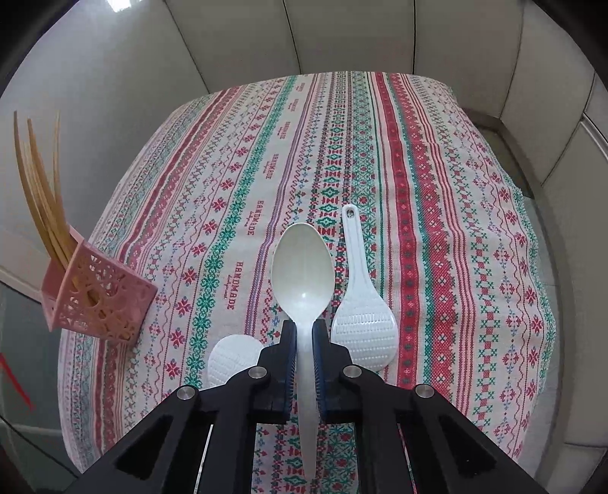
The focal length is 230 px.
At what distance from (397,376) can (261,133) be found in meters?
0.312

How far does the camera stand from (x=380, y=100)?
269 millimetres

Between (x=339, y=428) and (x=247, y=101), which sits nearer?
(x=339, y=428)

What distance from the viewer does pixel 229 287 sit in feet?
0.617

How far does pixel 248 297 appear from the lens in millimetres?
182

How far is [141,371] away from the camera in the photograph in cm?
17.0

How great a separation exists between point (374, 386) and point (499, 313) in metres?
0.142

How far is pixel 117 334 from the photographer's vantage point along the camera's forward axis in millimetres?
159

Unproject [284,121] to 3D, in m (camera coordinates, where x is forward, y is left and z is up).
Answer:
(0.278, 0.029, 0.202)

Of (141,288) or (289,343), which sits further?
(141,288)

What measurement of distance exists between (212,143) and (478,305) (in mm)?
368

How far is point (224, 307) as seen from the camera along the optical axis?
0.182m

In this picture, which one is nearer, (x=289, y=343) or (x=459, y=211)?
(x=289, y=343)

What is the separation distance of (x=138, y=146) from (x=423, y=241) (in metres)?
0.752

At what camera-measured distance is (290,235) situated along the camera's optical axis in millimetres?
142

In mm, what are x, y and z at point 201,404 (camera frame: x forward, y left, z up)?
(62, 34, -46)

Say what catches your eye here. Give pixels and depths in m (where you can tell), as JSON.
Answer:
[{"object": "white spoon", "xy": [303, 266], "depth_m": 0.143}, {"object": "chopsticks", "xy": [42, 198]}, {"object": "tablecloth", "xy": [437, 190], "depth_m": 0.191}, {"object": "white rice paddle", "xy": [363, 323], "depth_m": 0.151}, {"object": "pink lattice holder", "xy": [101, 300]}]

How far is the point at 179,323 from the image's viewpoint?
0.600 ft
